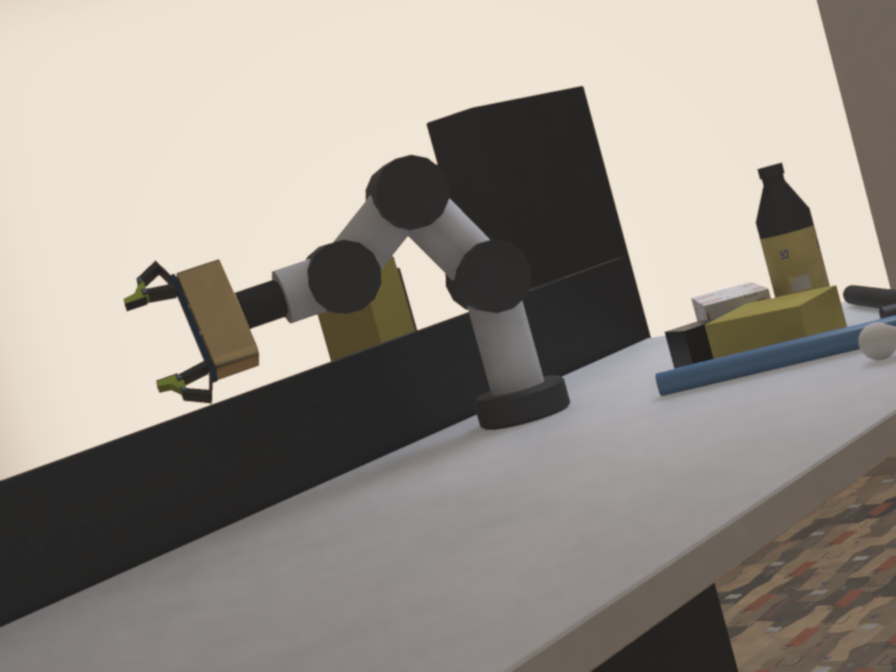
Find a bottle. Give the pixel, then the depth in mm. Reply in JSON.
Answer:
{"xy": [787, 236], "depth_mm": 1773}

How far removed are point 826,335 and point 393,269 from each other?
1401mm

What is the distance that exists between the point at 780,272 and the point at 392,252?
0.46 metres

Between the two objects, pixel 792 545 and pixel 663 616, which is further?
pixel 792 545

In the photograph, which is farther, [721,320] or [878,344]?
[721,320]

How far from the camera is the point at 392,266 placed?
286.8cm

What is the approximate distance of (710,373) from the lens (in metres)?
1.59

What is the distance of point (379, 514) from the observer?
139.0cm

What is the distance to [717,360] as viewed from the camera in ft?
5.22

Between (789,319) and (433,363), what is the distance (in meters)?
0.44

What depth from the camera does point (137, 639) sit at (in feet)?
3.79

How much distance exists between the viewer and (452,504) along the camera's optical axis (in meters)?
1.34

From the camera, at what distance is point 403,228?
5.534 feet

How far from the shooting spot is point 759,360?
157.5 cm

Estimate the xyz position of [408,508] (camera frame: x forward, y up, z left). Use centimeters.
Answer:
(138.1, -15.5, 3.6)

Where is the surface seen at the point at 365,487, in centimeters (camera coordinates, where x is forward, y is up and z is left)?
(156.3, -15.4, 8.4)

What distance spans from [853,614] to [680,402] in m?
1.46

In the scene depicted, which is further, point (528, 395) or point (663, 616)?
point (528, 395)
